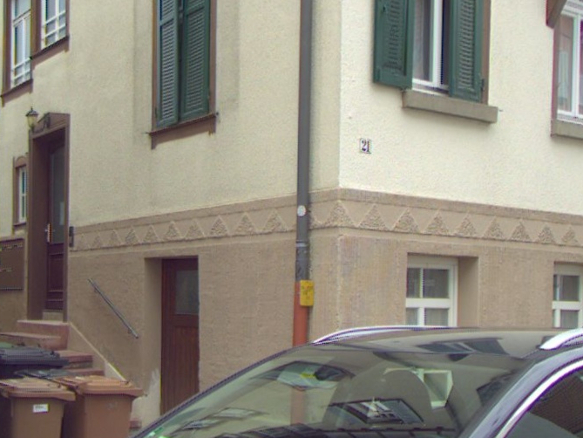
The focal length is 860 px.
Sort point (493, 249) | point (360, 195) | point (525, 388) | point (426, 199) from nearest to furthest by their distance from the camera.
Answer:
point (525, 388), point (360, 195), point (426, 199), point (493, 249)

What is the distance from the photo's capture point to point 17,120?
11.9 metres

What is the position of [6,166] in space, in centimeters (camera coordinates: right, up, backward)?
(-418, 79, -1229)

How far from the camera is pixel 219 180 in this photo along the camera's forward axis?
834 centimetres

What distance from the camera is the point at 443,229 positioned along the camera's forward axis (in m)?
8.14

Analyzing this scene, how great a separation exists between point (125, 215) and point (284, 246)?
2695 millimetres

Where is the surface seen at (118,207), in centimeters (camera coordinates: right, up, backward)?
(-198, 15, -976)

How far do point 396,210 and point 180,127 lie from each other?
8.40ft

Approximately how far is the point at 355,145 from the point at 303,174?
48cm

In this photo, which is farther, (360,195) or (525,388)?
(360,195)

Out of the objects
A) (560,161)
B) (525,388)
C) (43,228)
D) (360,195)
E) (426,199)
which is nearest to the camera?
(525,388)

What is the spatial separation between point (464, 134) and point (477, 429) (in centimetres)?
617

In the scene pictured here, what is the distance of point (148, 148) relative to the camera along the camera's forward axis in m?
9.33

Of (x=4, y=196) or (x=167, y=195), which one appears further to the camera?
(x=4, y=196)

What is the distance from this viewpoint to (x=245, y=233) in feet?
26.3

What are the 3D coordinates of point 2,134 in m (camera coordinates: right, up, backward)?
(-4.25, 1.24, -12.32)

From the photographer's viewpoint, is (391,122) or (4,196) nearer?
(391,122)

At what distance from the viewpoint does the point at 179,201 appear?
8.86 meters

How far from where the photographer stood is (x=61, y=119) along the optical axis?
438 inches

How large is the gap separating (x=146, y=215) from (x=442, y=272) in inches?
121

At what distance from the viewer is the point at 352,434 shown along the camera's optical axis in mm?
3988

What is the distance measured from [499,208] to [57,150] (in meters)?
6.18

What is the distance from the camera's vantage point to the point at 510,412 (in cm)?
255
